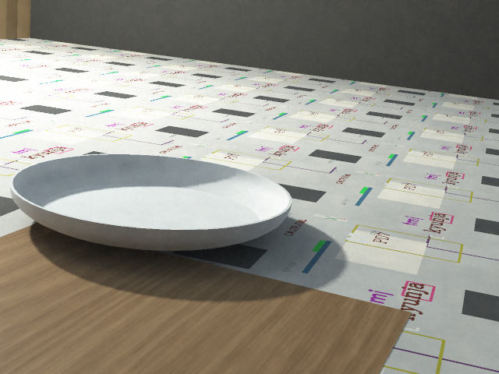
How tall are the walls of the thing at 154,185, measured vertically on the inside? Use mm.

approximately 21 mm

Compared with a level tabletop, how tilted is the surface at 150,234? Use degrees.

approximately 81°

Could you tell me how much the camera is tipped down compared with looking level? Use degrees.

approximately 15°

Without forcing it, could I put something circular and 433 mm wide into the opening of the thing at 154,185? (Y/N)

N

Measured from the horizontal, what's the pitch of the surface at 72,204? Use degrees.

approximately 0°

